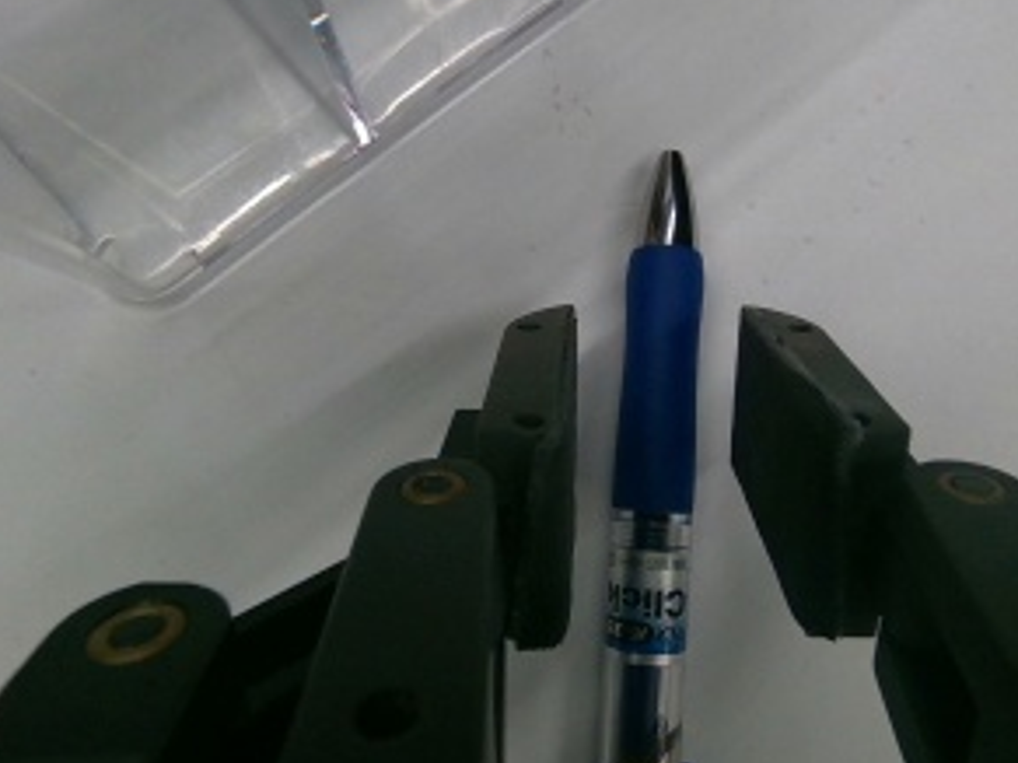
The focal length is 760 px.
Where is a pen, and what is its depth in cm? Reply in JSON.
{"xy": [652, 432], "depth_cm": 10.7}
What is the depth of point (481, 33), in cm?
12.0
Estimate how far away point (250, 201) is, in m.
0.11
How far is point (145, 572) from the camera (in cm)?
10.6
